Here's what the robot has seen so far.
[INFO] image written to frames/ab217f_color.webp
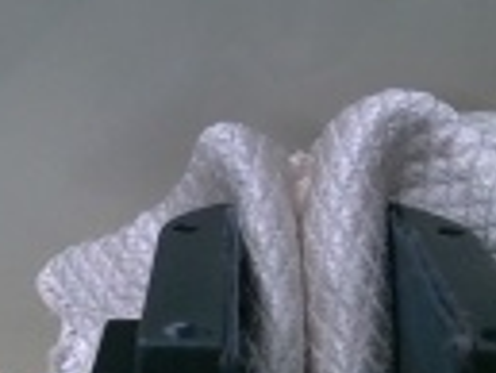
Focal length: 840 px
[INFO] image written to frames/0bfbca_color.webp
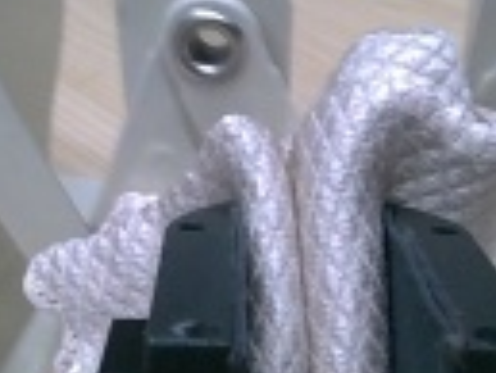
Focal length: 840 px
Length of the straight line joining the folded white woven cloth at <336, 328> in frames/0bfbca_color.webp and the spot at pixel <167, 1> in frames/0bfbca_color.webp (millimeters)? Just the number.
42

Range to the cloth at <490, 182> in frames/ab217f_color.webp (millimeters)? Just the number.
101

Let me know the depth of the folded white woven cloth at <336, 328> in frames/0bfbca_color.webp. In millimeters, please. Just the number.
82

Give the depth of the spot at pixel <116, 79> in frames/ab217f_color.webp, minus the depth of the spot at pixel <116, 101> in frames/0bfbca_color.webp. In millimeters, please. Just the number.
-272

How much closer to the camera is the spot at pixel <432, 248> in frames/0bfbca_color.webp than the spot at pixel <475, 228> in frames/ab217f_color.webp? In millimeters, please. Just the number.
20

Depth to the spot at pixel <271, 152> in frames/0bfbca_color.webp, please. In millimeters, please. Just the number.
86

